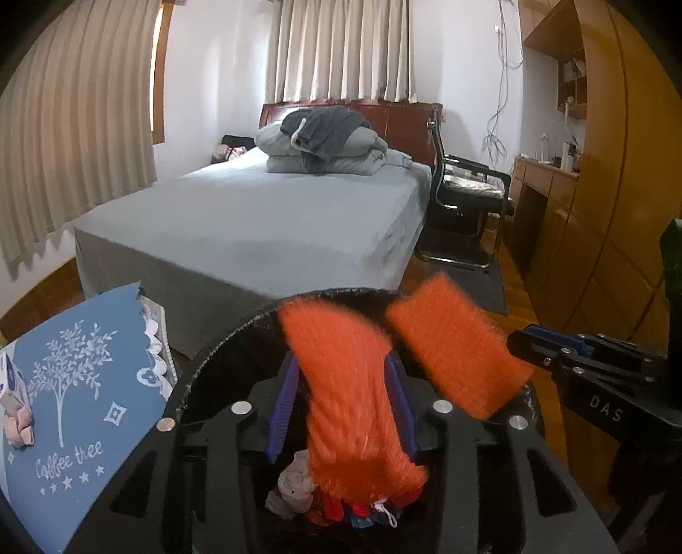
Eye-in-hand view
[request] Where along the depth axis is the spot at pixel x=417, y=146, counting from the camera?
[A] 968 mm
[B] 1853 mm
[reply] [B] 1853 mm
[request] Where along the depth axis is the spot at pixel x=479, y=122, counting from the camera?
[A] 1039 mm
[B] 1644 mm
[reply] [B] 1644 mm
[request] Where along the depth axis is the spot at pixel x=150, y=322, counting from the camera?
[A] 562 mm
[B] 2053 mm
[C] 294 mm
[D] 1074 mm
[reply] [C] 294 mm
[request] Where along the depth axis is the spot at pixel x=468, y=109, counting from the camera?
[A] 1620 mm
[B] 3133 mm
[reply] [A] 1620 mm
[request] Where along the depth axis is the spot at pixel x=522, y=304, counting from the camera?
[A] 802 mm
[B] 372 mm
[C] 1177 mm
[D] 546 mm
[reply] [C] 1177 mm
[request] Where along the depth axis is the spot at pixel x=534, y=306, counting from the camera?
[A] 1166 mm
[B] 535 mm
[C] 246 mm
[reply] [A] 1166 mm
